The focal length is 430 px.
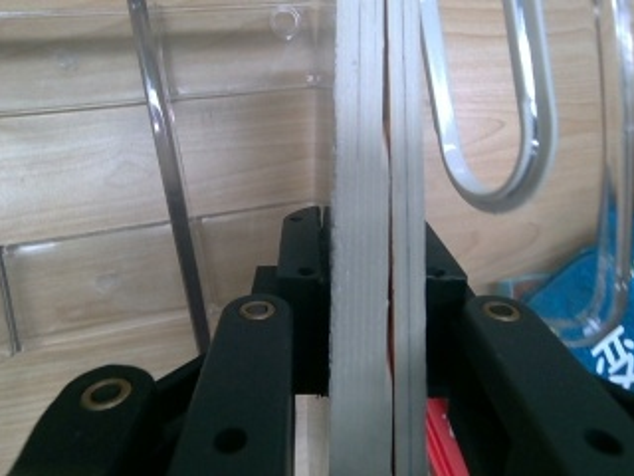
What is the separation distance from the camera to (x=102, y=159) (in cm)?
19.1

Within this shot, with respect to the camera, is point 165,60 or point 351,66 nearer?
point 351,66

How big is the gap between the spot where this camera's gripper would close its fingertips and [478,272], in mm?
156

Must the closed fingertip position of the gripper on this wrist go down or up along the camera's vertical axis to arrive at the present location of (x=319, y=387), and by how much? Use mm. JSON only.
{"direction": "down", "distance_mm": 23}

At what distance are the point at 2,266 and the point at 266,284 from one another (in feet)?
0.50

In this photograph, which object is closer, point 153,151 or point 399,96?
point 399,96

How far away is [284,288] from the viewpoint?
83 millimetres

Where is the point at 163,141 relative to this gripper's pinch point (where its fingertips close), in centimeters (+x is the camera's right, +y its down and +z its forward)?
(-8.0, -5.1, 8.5)

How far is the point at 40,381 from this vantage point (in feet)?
0.61

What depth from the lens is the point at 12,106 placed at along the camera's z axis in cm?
18.1

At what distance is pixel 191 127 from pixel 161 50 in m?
0.04

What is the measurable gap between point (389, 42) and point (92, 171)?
0.530 feet

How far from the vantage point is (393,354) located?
7.5 cm

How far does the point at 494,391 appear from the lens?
6.2 centimetres

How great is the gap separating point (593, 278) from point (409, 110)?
207 millimetres

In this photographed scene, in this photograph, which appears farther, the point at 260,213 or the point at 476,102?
the point at 476,102

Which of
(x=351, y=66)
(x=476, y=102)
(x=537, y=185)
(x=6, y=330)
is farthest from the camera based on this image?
(x=476, y=102)

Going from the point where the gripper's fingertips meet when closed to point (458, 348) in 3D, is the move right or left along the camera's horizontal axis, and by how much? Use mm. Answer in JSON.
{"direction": "right", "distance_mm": 18}

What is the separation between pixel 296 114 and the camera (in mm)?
215

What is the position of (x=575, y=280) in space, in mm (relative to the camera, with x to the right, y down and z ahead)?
(136, 22, 227)

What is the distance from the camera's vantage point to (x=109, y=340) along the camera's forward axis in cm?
19.2

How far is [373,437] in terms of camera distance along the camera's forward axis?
0.07 meters

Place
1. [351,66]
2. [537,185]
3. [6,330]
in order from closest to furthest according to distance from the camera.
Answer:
[351,66] → [537,185] → [6,330]

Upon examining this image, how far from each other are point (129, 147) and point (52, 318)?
83 mm

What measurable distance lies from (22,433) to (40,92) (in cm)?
14.9

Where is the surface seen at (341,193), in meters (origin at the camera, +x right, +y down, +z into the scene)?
(0.004, -0.008, 0.074)

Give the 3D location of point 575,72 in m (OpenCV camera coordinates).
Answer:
(0.159, -0.102, 0.265)
